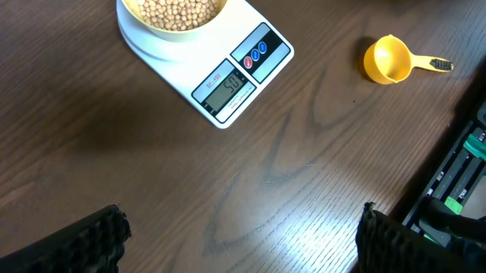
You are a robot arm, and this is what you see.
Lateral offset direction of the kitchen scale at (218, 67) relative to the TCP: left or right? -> left
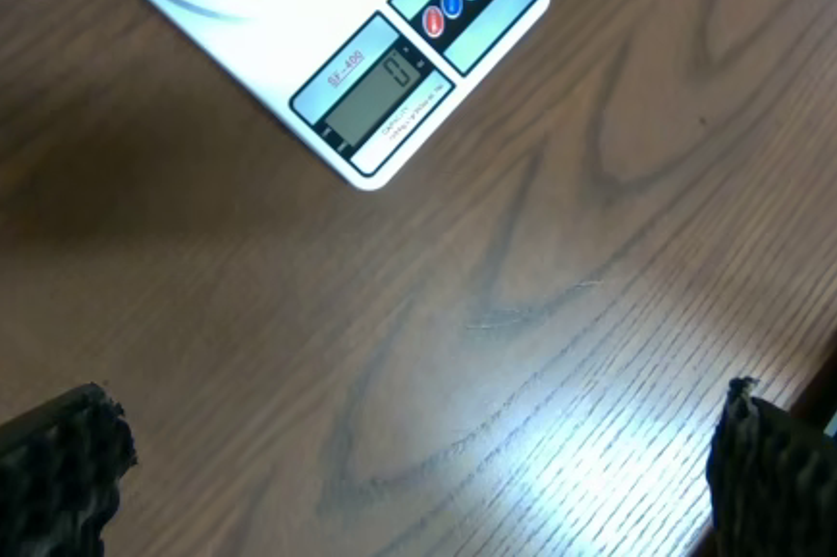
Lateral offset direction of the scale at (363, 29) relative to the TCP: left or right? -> left
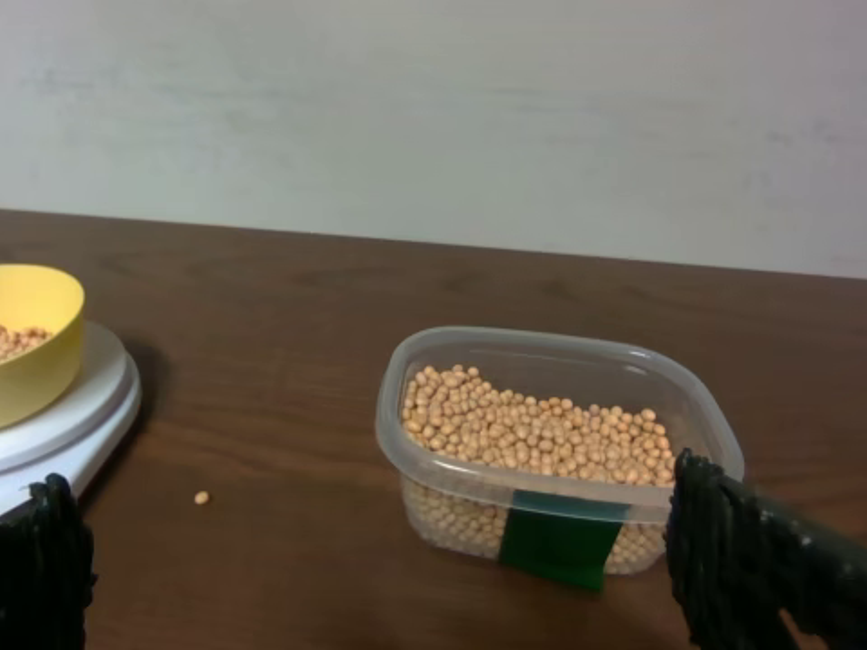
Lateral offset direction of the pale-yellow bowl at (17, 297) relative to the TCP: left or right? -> left
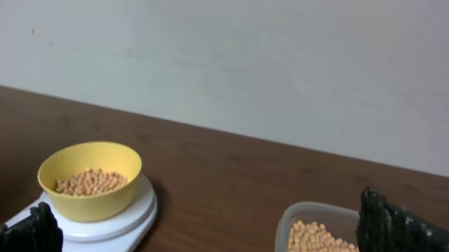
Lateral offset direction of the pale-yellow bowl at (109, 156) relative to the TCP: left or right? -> left
